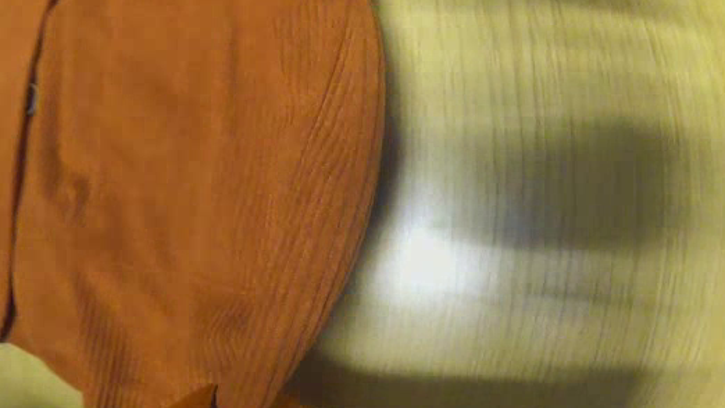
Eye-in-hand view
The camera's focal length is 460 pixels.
Which object lies further away from the lens, the spot at pixel [43, 379] or the spot at pixel [349, 355]?
Answer: The spot at pixel [43, 379]
Assess if the spot at pixel [497, 389] is at a larger distance from the camera than the garment at [164, 111].
Answer: No
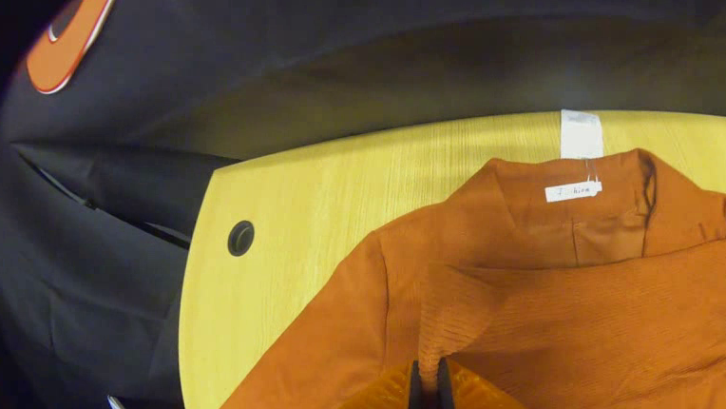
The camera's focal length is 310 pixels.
Which object lies further away from the lens, the white tag at [573, 190] or the spot at pixel [281, 349]?
Answer: The spot at pixel [281, 349]
Assess if the spot at pixel [201, 256] is at a larger distance from the camera than the spot at pixel [628, 219].
Answer: Yes
